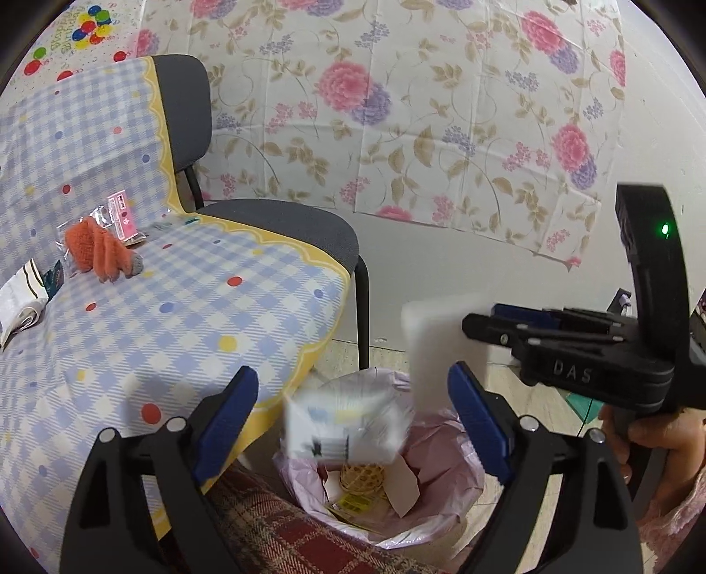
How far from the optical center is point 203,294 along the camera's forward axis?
0.229m

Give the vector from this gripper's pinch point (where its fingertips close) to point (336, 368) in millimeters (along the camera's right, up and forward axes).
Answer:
(-43, -164, 624)

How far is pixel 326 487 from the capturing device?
421mm

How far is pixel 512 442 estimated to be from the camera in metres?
0.063

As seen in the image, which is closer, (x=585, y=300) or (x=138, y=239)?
(x=138, y=239)

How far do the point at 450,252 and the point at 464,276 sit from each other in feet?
0.248

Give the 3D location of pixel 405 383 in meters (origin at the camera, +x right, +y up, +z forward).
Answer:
(0.082, -0.131, 0.403)

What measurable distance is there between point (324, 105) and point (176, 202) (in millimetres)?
345

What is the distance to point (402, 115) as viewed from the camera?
1.426 ft

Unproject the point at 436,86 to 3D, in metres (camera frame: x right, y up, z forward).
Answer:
(0.159, 0.401, 0.384)

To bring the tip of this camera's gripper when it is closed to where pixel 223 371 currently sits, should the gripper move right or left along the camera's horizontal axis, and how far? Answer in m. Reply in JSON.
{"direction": "left", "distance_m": 0.095}

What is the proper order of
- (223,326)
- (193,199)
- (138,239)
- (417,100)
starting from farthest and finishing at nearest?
(193,199) > (417,100) > (138,239) > (223,326)

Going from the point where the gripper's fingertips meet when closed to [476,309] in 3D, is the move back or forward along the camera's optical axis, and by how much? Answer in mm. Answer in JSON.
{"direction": "forward", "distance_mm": 59}

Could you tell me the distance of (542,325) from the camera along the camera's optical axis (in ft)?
0.547

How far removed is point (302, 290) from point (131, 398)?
17.8 centimetres

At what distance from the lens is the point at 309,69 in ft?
1.300

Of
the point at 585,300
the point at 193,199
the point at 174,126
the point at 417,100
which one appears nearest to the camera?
the point at 174,126

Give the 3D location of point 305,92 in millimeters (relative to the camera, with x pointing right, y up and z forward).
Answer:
(-94, 414, 429)

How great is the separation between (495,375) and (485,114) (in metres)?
0.729

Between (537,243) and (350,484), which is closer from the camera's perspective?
(350,484)

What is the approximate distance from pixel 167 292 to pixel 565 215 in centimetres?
75.1

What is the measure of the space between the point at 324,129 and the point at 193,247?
14.02 inches

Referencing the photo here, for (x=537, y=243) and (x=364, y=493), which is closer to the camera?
(x=364, y=493)

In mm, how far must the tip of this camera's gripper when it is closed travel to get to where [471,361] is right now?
116

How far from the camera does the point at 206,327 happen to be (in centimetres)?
19.6

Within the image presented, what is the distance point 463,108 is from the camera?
40.1 centimetres

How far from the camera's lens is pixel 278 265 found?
0.273 meters
